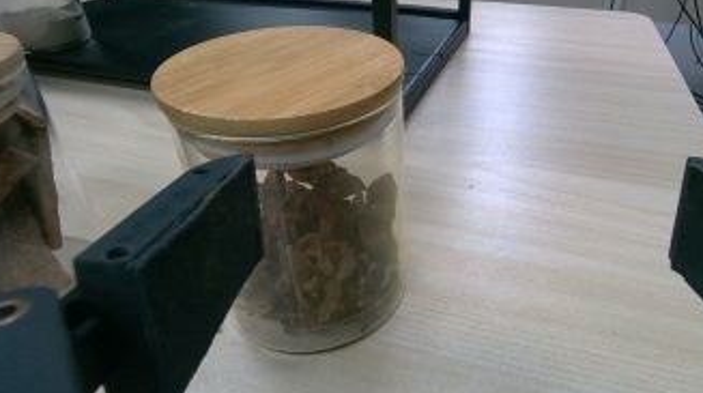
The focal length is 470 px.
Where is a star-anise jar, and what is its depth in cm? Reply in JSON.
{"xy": [282, 93], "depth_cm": 11.4}
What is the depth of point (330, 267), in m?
0.13
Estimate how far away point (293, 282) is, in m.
0.13
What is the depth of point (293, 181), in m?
0.11
